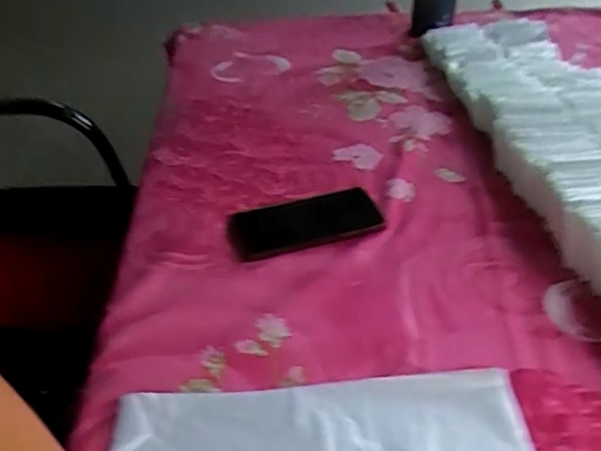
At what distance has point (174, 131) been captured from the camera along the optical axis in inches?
30.71

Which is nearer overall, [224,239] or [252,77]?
[224,239]

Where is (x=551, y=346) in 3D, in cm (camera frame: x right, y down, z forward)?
(22.1, 10.6, 50.6)

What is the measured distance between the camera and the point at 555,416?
17.80 inches

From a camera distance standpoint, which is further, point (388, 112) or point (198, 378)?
point (388, 112)

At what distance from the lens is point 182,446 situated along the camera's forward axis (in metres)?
0.435

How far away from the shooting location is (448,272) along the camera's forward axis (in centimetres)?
58.0

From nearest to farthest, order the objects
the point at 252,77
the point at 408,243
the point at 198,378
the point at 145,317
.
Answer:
the point at 198,378
the point at 145,317
the point at 408,243
the point at 252,77

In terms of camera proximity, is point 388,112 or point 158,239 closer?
point 158,239

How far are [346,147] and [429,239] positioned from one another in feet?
0.595

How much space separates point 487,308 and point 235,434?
0.861 ft

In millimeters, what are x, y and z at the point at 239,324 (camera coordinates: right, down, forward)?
(-55, 89, 518)

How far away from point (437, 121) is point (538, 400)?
429mm

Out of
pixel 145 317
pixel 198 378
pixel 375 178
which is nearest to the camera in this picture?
pixel 198 378

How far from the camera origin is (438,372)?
0.481 m

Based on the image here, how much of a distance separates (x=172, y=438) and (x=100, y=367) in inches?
3.93

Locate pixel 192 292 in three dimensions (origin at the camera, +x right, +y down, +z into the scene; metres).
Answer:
(-0.105, 0.066, 0.558)

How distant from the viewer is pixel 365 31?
84.1 cm

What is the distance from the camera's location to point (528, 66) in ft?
2.665

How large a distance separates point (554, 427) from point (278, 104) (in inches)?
21.30

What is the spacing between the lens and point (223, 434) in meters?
0.441

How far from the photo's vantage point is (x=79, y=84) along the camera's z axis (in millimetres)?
1033

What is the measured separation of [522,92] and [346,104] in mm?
227
